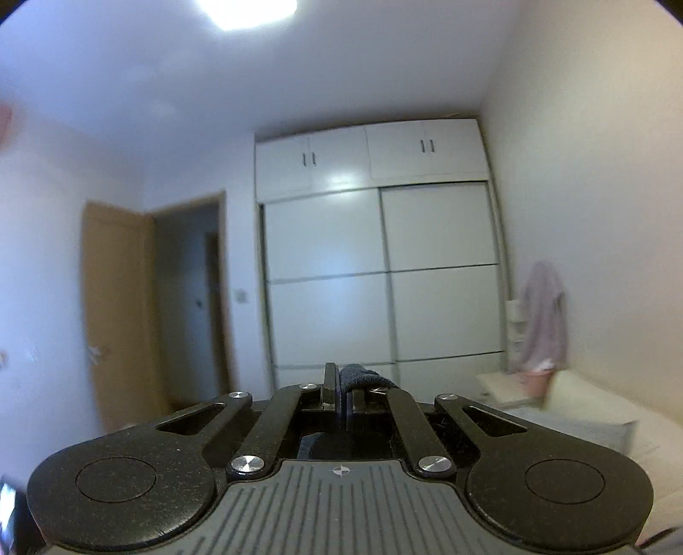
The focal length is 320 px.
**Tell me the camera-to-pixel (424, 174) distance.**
approximately 2.22 m

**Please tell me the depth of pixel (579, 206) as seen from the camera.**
approximately 1.16 m

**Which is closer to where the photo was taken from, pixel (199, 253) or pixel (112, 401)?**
pixel (112, 401)

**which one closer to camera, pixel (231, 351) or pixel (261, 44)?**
pixel (261, 44)

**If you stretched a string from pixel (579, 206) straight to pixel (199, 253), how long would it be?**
approximately 2.88 m

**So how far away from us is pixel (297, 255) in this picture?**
approximately 2.30 m

